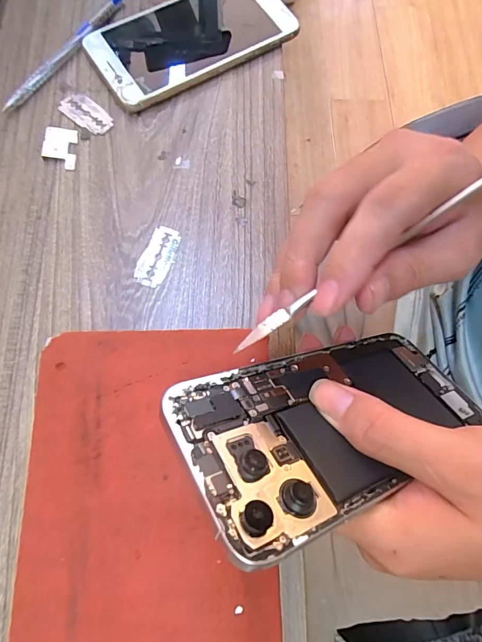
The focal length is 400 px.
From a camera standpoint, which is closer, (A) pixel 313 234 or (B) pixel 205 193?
(A) pixel 313 234

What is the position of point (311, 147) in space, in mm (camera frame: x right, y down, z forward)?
(208, -513, 1186)

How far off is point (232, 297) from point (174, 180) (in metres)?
0.10

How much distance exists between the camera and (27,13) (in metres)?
0.33

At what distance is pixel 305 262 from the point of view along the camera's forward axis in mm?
174

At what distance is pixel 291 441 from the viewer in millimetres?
167

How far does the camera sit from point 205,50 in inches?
13.93

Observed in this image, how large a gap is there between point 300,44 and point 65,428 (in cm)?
152.3

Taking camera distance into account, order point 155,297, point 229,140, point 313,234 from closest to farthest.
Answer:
point 313,234
point 155,297
point 229,140

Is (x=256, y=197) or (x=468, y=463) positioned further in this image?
(x=256, y=197)

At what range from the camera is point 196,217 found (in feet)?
0.90

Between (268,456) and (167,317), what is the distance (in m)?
0.12

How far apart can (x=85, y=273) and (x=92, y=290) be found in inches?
0.51

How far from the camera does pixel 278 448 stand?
16.1cm

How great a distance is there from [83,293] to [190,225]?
8.3 cm

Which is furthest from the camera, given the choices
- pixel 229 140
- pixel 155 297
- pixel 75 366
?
pixel 229 140

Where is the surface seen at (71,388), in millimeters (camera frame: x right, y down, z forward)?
(-83, 33, 199)

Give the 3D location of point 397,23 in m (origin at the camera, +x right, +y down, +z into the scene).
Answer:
(0.503, -0.959, 1.291)

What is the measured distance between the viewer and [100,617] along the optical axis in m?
0.17

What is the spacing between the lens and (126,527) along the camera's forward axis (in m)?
0.18

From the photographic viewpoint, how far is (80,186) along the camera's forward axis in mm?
281

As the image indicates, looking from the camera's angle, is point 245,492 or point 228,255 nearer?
point 245,492

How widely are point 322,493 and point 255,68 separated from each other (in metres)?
0.31
